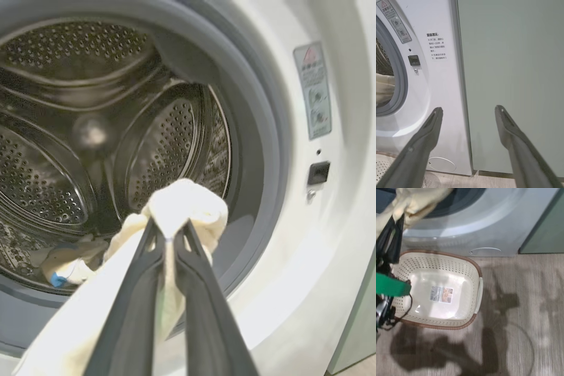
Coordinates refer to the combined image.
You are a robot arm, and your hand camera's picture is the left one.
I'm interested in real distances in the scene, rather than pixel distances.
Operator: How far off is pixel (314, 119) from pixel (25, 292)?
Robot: The distance separating pixel (25, 292) and pixel (314, 119) is roughly 348 mm.
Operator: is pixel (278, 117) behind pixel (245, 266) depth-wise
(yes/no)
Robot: No
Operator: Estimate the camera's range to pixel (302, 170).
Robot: In this image, the depth of pixel (302, 170) is roughly 251 mm.
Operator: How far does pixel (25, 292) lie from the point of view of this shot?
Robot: Measured from the camera, pixel (25, 292) is 275 mm away.
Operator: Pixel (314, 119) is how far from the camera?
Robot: The distance between the lens and pixel (314, 119) is 230 mm.
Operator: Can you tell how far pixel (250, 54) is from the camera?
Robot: The z-distance from the camera to pixel (250, 54) is 184 mm.
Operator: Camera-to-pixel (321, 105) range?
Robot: Pixel (321, 105) appears at a camera distance of 226 mm.
